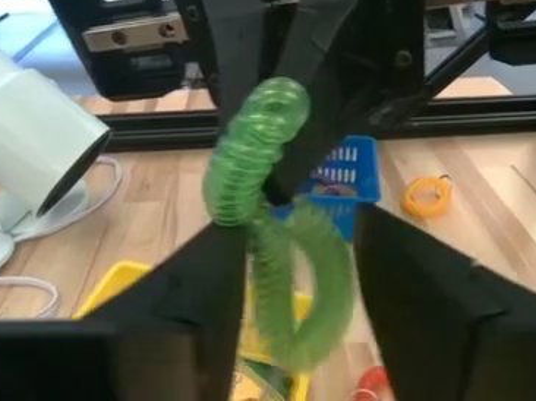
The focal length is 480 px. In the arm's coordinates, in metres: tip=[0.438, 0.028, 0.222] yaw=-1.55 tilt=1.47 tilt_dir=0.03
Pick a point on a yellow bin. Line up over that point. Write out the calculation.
Yellow bin: pixel (120, 271)
Spot straight below the gripper: (306, 224)
Gap right in the image ≈ -0.121 m
Gap up in the image ≈ 0.176 m (as if seen from straight overhead; perspective puts the point's pixel below the landing spot)
Image right, in the arm's axes = (cos(yaw), sin(yaw)) = (cos(-1.55), sin(-1.55)) = (0.021, -1.000)
Image up, in the arm's axes = (-sin(yaw), cos(yaw)) = (1.000, 0.021)
Move = gap right × image right + gap up × image up = -0.121 × (0.021, -1.000) + 0.176 × (1.000, 0.021) = (0.173, 0.125) m
Target = tip + move = (0.438, 0.028) + (0.173, 0.125) = (0.611, 0.153) m
Distance to move = √(0.173² + 0.125²) = 0.213 m
Lined up before moving (within 0.02 m)? 0.213 ≥ 0.02, so no
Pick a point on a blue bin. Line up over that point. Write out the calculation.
Blue bin: pixel (349, 167)
Spot straight below the gripper: (306, 224)
Gap right in the image ≈ 0.070 m
Gap up in the image ≈ 0.358 m
Image right, in the arm's axes = (cos(yaw), sin(yaw)) = (cos(-1.55), sin(-1.55)) = (0.021, -1.000)
Image up, in the arm's axes = (-sin(yaw), cos(yaw)) = (1.000, 0.021)
Move = gap right × image right + gap up × image up = 0.070 × (0.021, -1.000) + 0.358 × (1.000, 0.021) = (0.359, -0.062) m
Target = tip + move = (0.438, 0.028) + (0.359, -0.062) = (0.797, -0.034) m
Distance to move = √(0.359² + (-0.062)²) = 0.364 m
Lined up before moving (within 0.02 m)? 0.364 ≥ 0.02, so no
